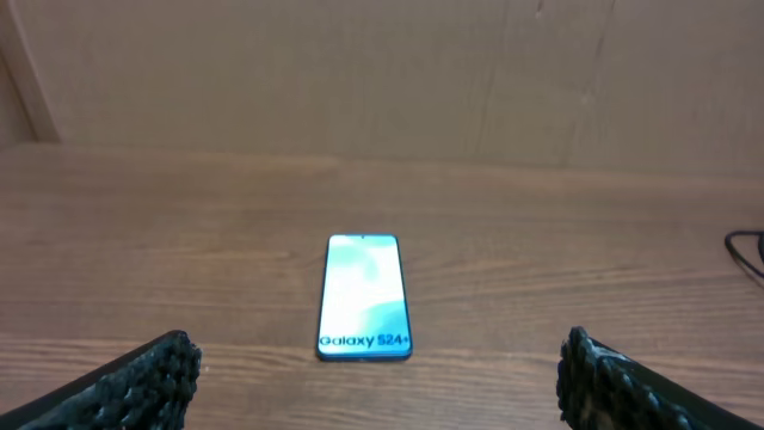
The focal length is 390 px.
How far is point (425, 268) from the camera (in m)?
0.394
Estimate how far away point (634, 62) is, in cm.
55.3
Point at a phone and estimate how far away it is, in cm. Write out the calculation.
Pixel: (364, 327)
Edges: (322, 297), (405, 297)
Apparent size = 405 − 322 = 83 px
True size ≈ 7.2 cm
Depth = focal length × true size / apparent size = 390 × 7.2 / 83 = 33.8 cm
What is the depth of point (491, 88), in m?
0.572
